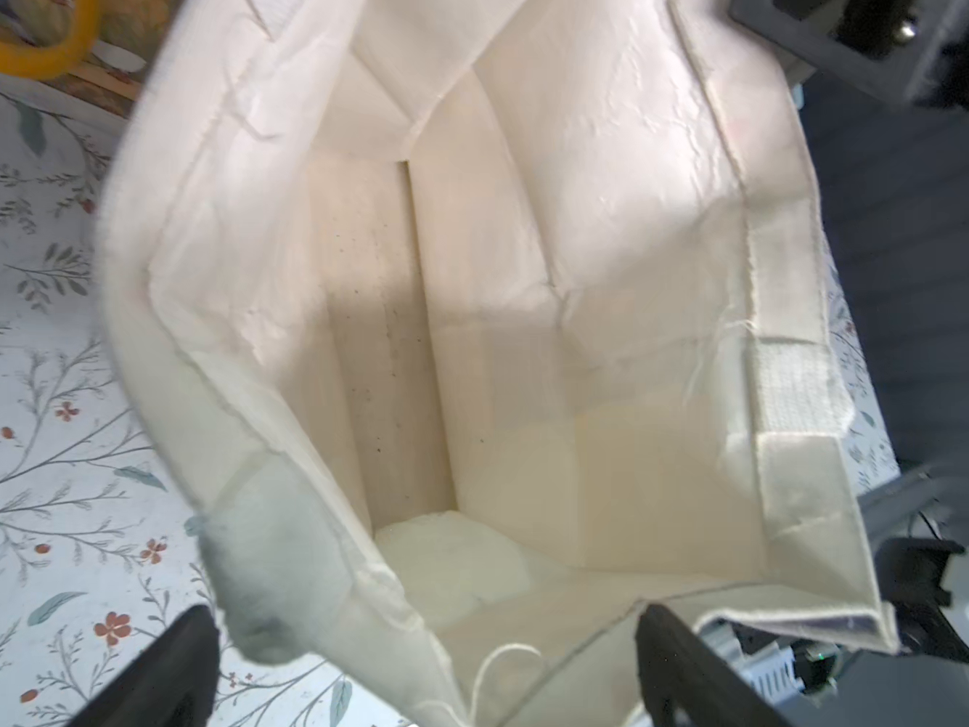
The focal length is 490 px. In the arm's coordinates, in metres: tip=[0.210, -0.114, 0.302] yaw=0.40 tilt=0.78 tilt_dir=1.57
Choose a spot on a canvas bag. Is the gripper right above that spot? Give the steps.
Canvas bag: at (461, 237)
Spot straight below the gripper: (387, 598)
Error right in the picture ~ 0.115 m
Error up in the picture ~ 0.198 m
Picture right, in the arm's axes = (cos(yaw), sin(yaw)) = (cos(0.40), sin(0.40)) = (0.921, 0.389)
Picture up, in the arm's axes = (-sin(yaw), cos(yaw)) = (-0.389, 0.921)
Move = error right * picture right + error up * picture up = 0.115 * (0.921, 0.389) + 0.198 * (-0.389, 0.921) = (0.029, 0.227) m
Goal = tip + move = (0.210, -0.114) + (0.029, 0.227) = (0.239, 0.113) m
Distance to move = sqrt(0.029**2 + 0.227**2) = 0.229 m
Lined up (within 0.02 m)? 0.229 >= 0.02, so no
